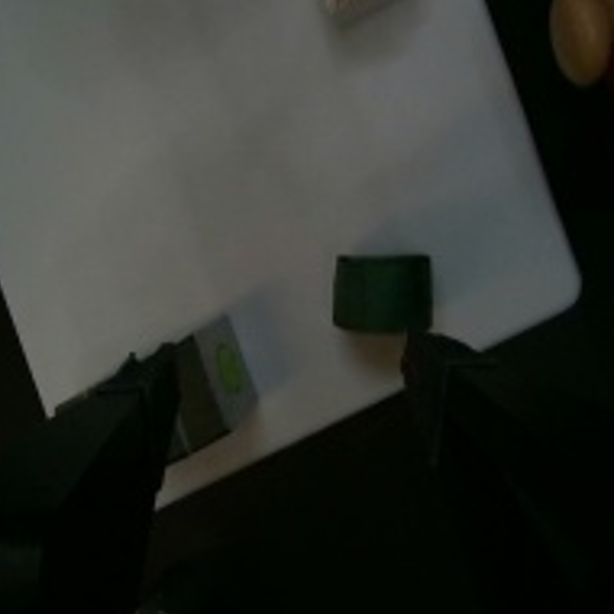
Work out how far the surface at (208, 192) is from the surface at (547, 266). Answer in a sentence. The surface at (208, 192) and the surface at (547, 266) are 0.149 m apart.
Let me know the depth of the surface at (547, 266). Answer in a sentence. Measured from the camera, the surface at (547, 266) is 0.209 m away.
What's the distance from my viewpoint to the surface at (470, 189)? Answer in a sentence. Seen from the camera, the surface at (470, 189) lies at a depth of 0.212 m.
